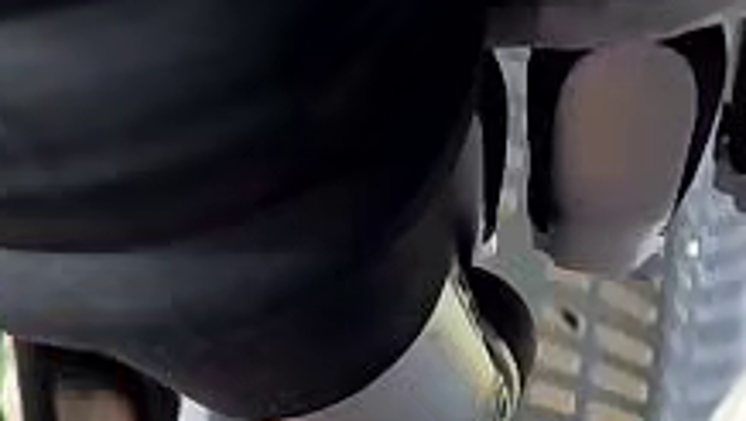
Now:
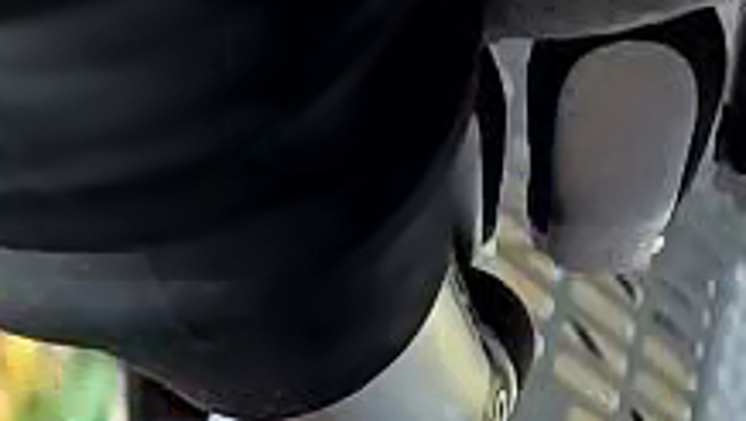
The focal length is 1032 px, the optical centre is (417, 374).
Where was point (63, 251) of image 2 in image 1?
on the gripper
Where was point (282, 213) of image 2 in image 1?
on the gripper
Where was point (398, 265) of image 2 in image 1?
on the gripper
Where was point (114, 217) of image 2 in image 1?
on the gripper
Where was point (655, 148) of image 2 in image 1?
on the gripper
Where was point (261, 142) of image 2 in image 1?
on the gripper
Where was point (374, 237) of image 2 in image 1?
on the gripper
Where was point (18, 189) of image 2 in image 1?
on the gripper
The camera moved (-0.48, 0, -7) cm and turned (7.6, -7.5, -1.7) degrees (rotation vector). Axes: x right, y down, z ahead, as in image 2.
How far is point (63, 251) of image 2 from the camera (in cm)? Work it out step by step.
In image 1: it moves with the camera, so can't triangulate
Depth by eye ≈ 6.8 cm
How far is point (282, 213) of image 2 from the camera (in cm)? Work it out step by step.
In image 1: it moves with the camera, so can't triangulate
Depth by eye ≈ 6.7 cm
